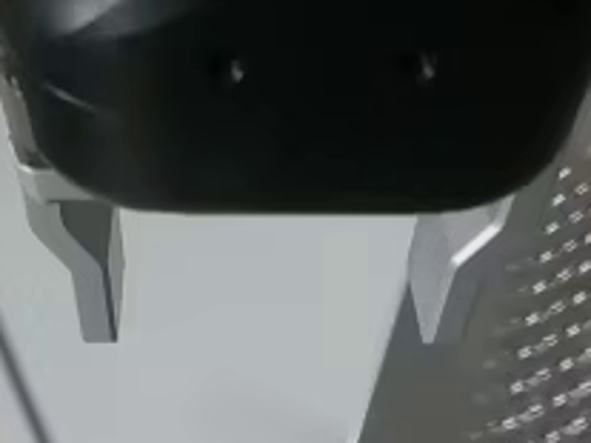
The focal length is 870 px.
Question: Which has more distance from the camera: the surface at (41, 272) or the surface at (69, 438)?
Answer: The surface at (41, 272).

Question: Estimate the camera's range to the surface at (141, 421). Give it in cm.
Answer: Around 41.7 centimeters.

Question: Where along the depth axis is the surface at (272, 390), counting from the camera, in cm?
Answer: Around 43.0 centimeters.

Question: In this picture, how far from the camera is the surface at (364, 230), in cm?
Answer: Around 49.9 centimeters.

